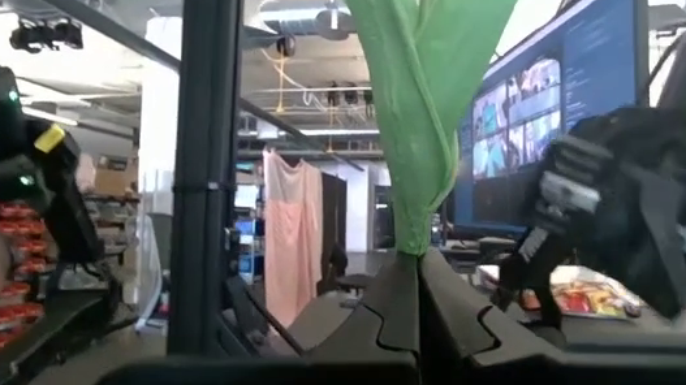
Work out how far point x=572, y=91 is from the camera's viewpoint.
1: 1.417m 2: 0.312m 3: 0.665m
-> 3
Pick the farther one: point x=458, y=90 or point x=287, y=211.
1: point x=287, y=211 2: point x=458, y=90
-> 1
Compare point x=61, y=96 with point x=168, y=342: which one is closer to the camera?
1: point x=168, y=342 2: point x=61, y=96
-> 1
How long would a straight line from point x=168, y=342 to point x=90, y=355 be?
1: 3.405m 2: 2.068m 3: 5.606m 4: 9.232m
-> 1
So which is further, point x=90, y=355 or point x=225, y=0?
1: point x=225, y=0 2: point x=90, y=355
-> 2
